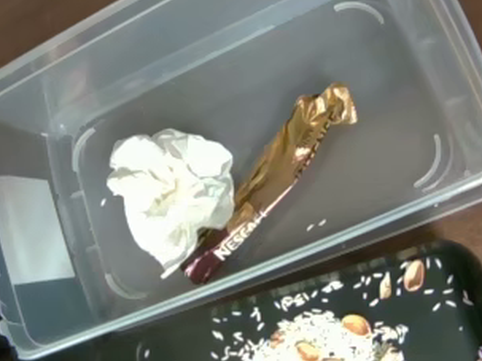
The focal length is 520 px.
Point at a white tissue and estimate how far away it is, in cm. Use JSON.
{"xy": [171, 178], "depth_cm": 35.4}
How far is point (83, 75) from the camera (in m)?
0.38
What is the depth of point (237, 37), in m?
0.40
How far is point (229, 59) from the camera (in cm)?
40.4
